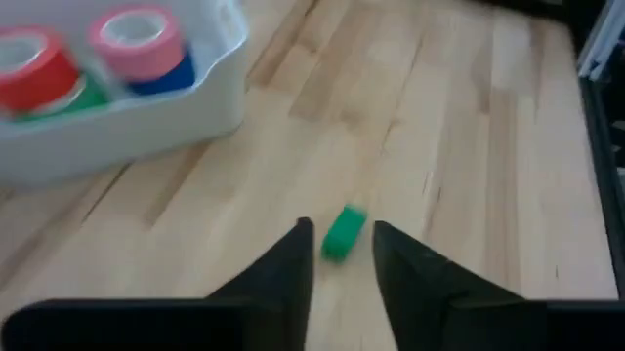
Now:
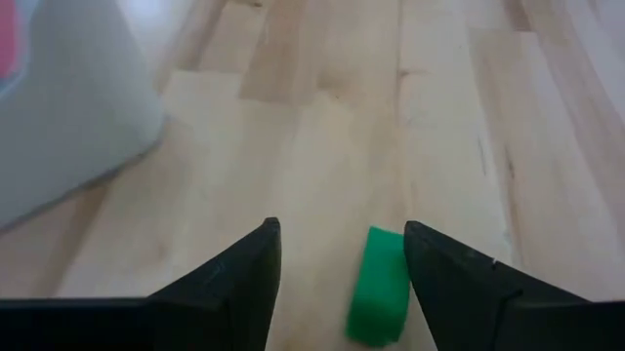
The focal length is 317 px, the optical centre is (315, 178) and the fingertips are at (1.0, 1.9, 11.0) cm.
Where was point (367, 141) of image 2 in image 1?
[359, 159]
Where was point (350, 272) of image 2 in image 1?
[328, 222]
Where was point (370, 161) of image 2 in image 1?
[357, 171]
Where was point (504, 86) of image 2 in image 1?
[455, 147]
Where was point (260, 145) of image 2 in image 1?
[295, 147]
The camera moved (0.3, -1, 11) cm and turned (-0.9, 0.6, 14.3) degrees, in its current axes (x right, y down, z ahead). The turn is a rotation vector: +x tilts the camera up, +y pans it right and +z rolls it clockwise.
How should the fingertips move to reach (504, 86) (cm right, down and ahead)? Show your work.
In image 1: (455, 147)
Lens distortion: small
Corrected for the turn = (455, 147) rotated by (0.9, -0.6, -14.3) degrees = (439, 109)
Parallax in x = 439 - 504 = -65 px
Pixels from centre = 439 - 315 = 124 px
Depth = (focal length * move right - pixels from centre * move ahead) / parallax = (317 * 0.3 - 124 * 11) / (-65) = (95.1 - 1364) / (-65) = -1268.9 / (-65) = 19.5 cm
Right of the camera ≈ 11.8 cm
Down from the camera ≈ -5.7 cm
Offset = (right, down, depth) - fingertips = (11.8, -5.7, 19.5) - (1.0, 1.9, 11.0) = (10.8, -7.6, 8.5) cm
Between the fingers? no
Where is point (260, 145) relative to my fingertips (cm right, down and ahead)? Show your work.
In image 1: (295, 147)
Lens distortion: small, but the point shifts too little to triangulate reliably
Estimated depth ≈ 16.6 cm
Right of the camera = (x - centre x) * depth / focal length = (260 - 315) * 16.6 / 317 = -2.9 cm
Down from the camera = (y - centre y) * depth / focal length = (145 - 178) * 16.6 / 317 = -1.7 cm
Offset = (right, down, depth) - fingertips = (-2.9, -1.7, 16.6) - (1.0, 1.9, 11.0) = (-3.9, -3.6, 5.6) cm
Between the fingers? no
